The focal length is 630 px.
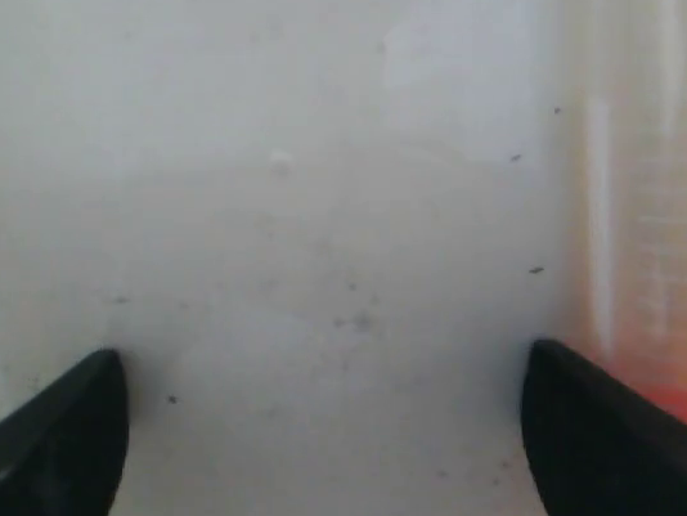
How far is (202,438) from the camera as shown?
13.1cm

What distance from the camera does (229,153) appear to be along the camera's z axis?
0.353 ft

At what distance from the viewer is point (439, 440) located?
0.428ft

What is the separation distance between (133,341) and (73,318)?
1.2 centimetres

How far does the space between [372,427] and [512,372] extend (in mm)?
30

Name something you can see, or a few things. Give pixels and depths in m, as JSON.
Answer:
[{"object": "blurred orange-red tube", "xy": [668, 366], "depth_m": 0.118}]

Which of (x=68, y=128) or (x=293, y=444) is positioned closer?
(x=68, y=128)

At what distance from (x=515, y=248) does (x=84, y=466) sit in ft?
0.26

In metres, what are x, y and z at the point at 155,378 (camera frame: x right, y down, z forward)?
(-0.037, 0.024, 0.125)

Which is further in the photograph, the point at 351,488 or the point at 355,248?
the point at 351,488

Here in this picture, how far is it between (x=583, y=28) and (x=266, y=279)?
2.65 inches

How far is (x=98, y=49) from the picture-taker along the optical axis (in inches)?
3.97

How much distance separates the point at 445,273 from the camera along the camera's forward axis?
116 mm

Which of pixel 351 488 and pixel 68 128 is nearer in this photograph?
pixel 68 128

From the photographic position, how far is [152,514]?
138 mm

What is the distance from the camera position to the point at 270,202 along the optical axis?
11.1cm

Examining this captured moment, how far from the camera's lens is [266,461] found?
0.436 ft

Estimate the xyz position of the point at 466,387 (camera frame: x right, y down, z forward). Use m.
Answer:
(0.024, 0.025, 0.126)
